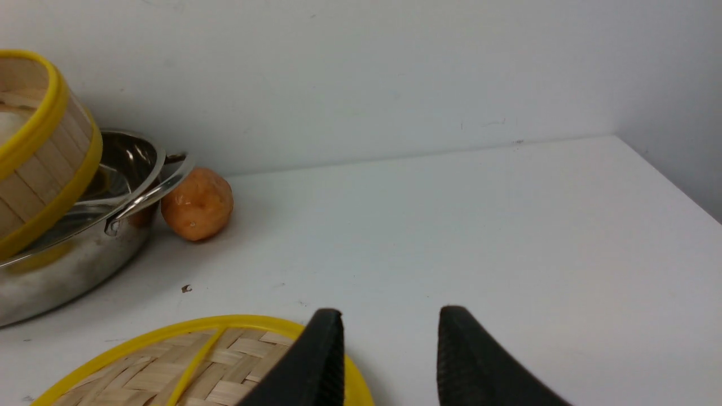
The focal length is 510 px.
Tell me the distance between the surface at <348, 266> and the surface at <573, 77>. Measure in cm. Number only. -> 31.8
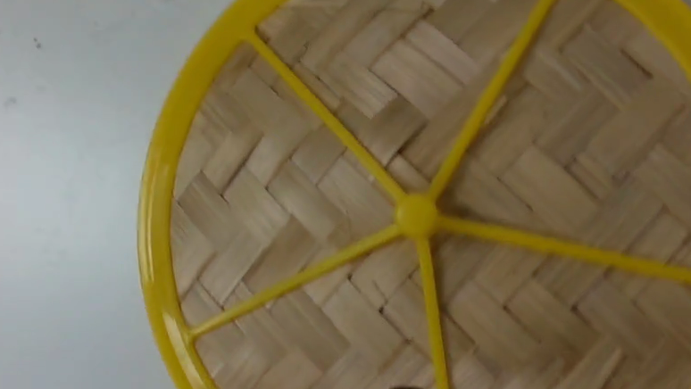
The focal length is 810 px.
Tell me the distance between the surface at <620, 378> and the surface at <154, 382>. Measure in cm. Number only. -> 17.4
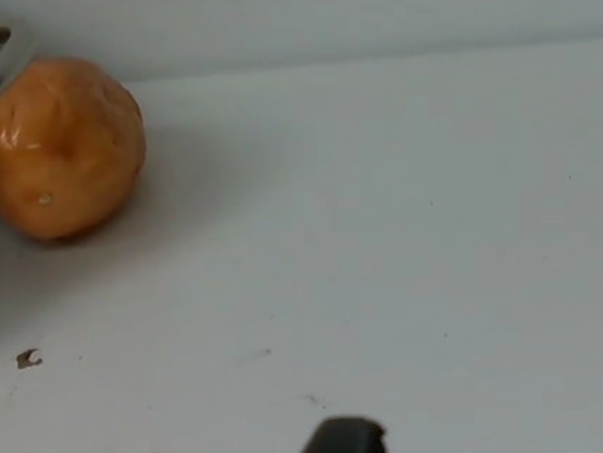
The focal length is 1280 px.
Tell me the distance between the surface at <311, 280> and the surface at <61, 152>. Measure in cm. Number only. -> 9.7
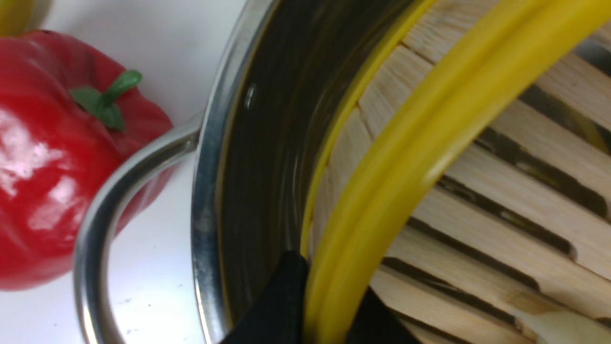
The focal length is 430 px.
Tell me the distance between the surface at <207, 131> and the surface at <567, 131>. Measure in cm. Number only. -> 10.8
